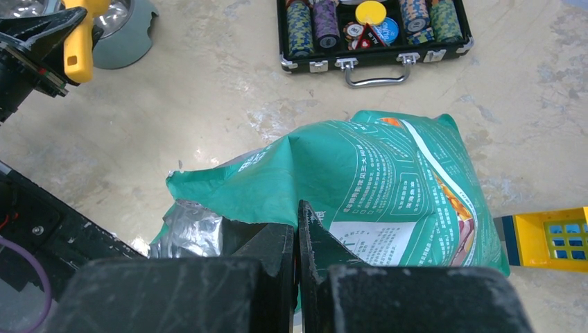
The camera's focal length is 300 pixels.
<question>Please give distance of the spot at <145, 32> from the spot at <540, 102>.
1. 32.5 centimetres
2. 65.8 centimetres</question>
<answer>2</answer>
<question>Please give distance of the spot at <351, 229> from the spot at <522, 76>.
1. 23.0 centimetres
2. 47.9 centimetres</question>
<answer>2</answer>
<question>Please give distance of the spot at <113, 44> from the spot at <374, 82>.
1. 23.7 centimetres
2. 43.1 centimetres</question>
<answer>2</answer>
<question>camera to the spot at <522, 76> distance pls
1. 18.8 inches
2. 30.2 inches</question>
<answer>1</answer>
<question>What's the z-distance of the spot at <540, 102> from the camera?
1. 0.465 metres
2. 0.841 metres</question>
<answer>1</answer>
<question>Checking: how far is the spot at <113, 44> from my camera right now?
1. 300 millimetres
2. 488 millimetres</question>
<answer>2</answer>
